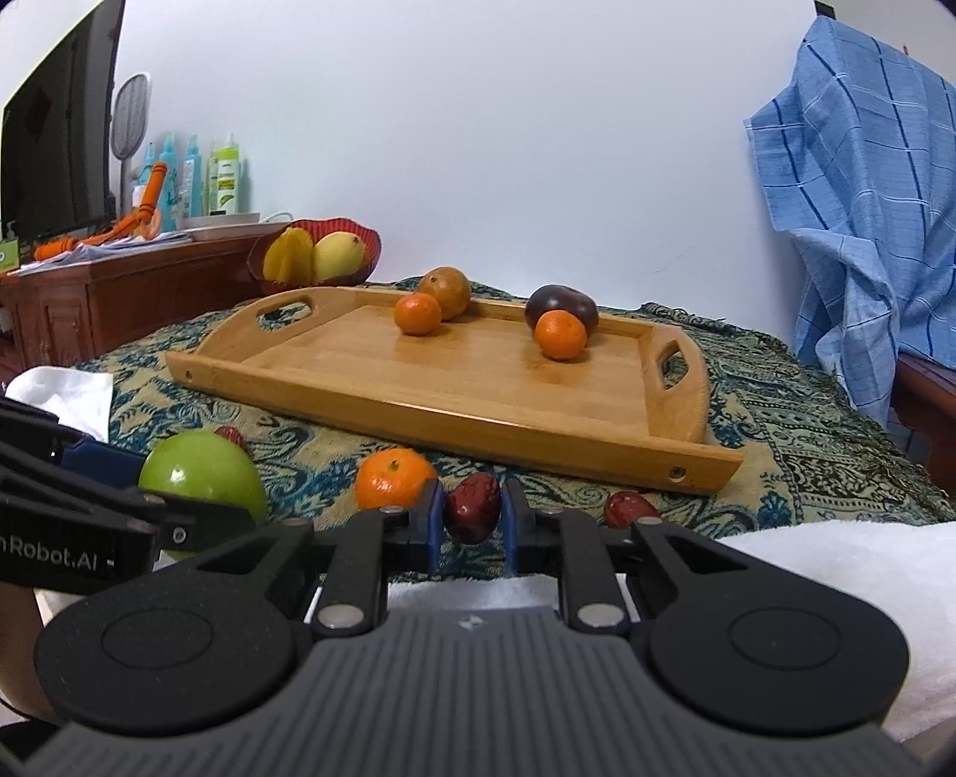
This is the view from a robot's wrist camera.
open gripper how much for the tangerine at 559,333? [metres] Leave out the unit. 0.041
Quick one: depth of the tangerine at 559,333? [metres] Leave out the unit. 0.336
